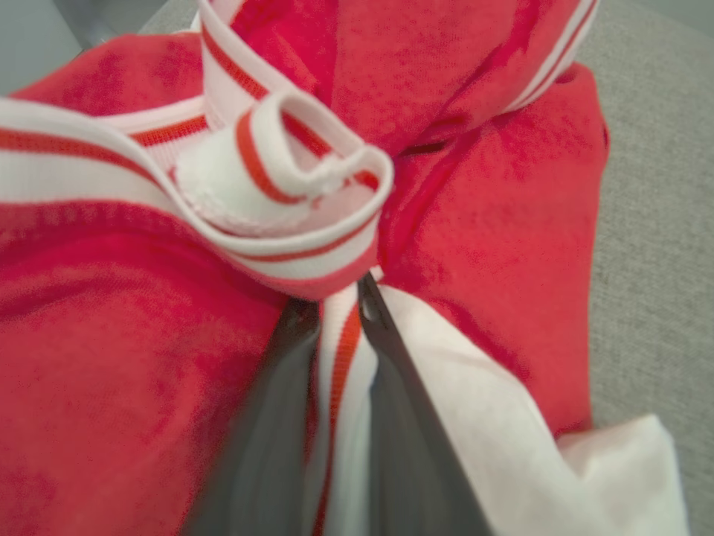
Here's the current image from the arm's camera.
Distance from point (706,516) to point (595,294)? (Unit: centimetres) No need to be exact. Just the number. 6
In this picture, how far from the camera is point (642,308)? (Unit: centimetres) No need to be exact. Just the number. 12
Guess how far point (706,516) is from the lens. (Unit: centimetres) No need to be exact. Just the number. 10
